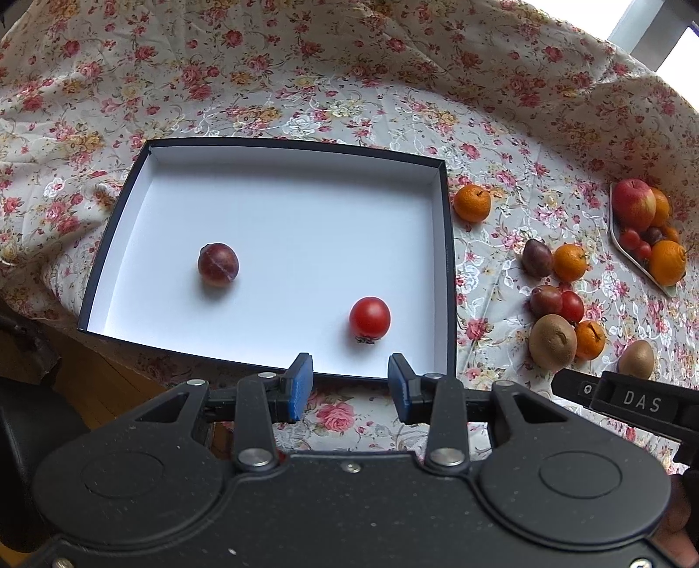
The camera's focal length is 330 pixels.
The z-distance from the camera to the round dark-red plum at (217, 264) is 10.1 inches.
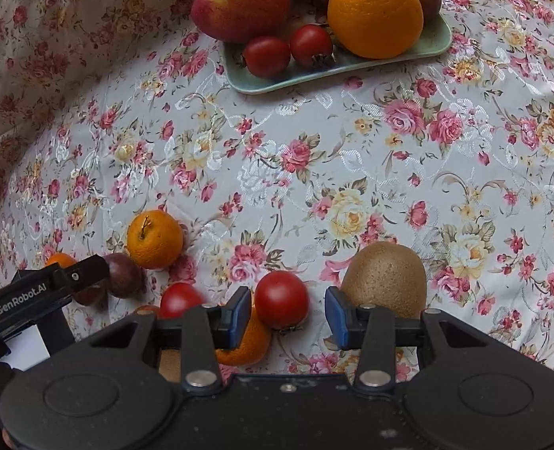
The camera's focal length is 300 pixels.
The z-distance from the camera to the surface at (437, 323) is 3.0 inches.
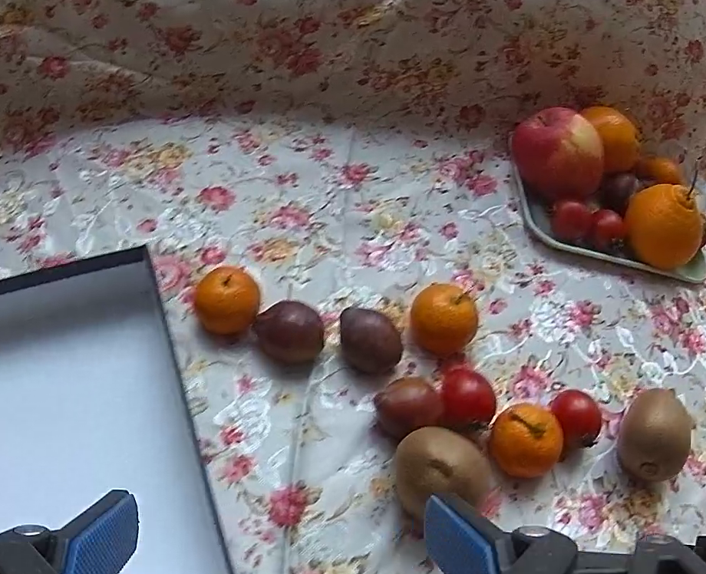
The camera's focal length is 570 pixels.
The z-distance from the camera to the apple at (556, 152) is 16.3 inches.
